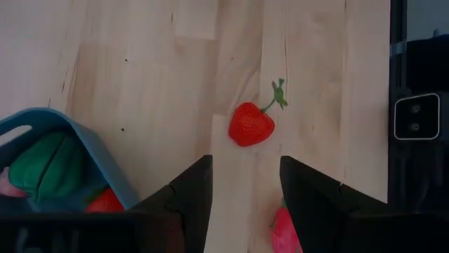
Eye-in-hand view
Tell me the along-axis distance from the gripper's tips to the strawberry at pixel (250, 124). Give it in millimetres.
99

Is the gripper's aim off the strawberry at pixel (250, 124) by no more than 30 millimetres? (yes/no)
yes

